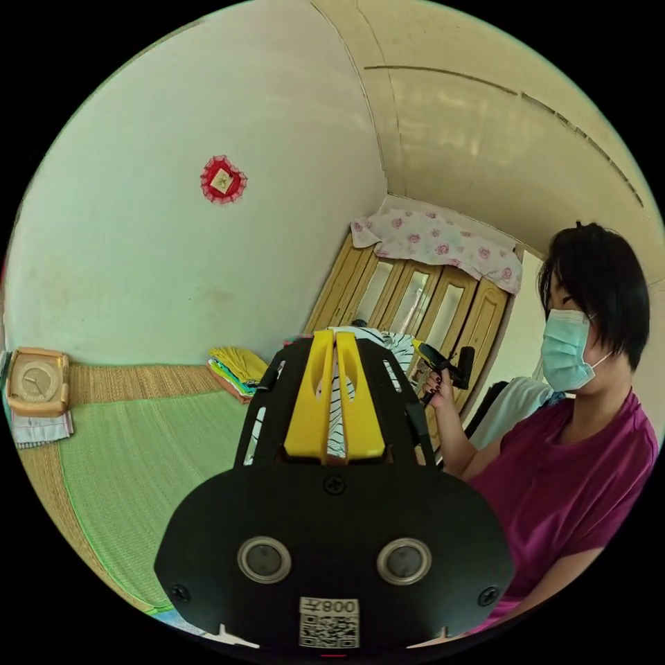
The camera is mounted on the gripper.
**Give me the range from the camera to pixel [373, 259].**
179.9 centimeters.

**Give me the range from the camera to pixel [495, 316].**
142.8 centimeters.

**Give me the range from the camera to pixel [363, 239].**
178.9 centimeters.

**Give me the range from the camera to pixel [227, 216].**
80.6 centimeters.

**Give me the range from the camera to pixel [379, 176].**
189.2 centimeters.

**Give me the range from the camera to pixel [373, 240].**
174.9 centimeters.

